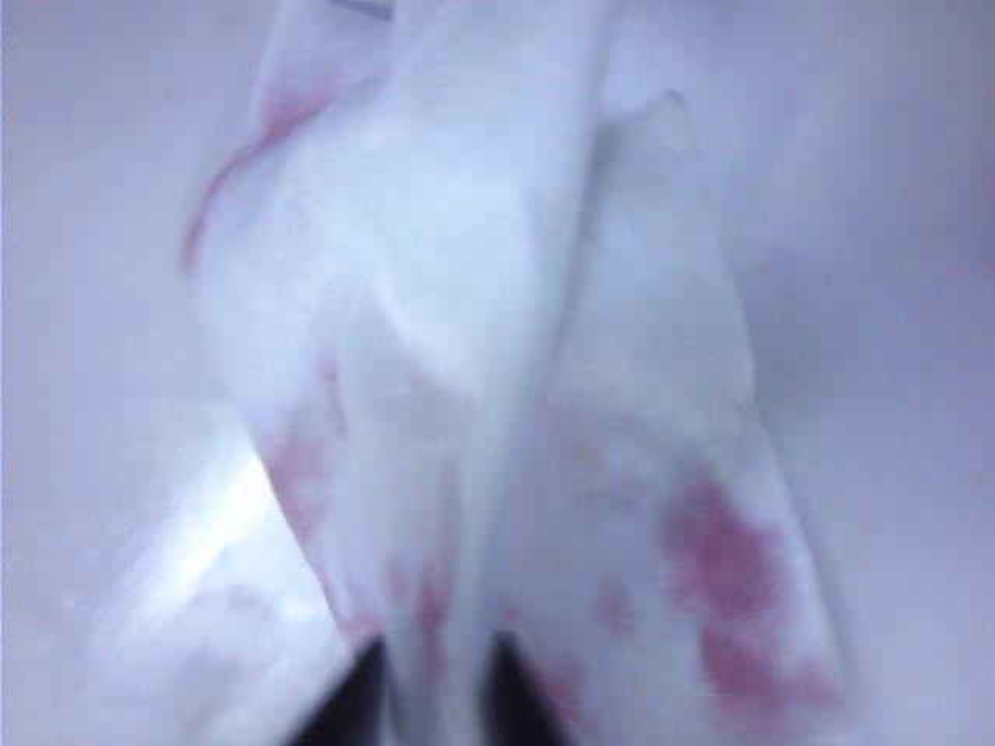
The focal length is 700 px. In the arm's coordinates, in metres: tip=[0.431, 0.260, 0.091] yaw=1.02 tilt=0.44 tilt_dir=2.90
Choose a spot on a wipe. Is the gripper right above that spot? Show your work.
Wipe: pixel (513, 389)
Where the gripper would land: (506, 513)
Offset right in the picture ≈ 0.001 m
Offset up in the picture ≈ 0.027 m
Picture right, in the arm's axes = (cos(yaw), sin(yaw)) = (cos(1.02), sin(1.02)) = (0.523, 0.852)
Picture up, in the arm's axes = (-sin(yaw), cos(yaw)) = (-0.852, 0.523)
Move = offset right · picture right + offset up · picture up = 0.001 · (0.523, 0.852) + 0.027 · (-0.852, 0.523) = (-0.022, 0.015) m
New position = tip + move = (0.431, 0.260) + (-0.022, 0.015) = (0.409, 0.275) m
Length of the move = √((-0.022)² + 0.015²) = 0.027 m
Lined up (within 0.02 m)? 0.027 ≥ 0.02, so no
